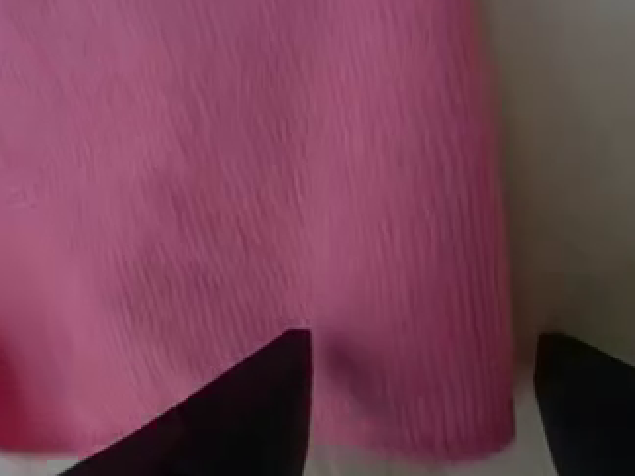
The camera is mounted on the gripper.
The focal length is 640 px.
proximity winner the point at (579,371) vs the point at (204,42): point at (579,371)
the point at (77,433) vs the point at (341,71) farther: point at (77,433)
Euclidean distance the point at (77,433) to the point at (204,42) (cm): 9
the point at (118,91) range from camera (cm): 13
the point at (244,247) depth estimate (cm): 12
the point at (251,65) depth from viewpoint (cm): 12
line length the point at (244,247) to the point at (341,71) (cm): 4
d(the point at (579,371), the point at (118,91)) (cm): 10
